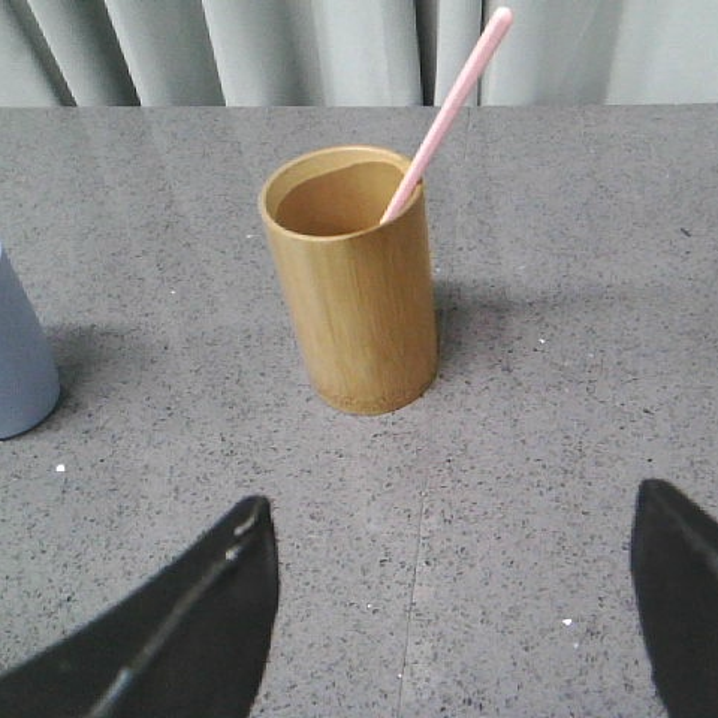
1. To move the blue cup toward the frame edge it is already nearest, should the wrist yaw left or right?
right
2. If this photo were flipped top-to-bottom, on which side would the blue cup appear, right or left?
left
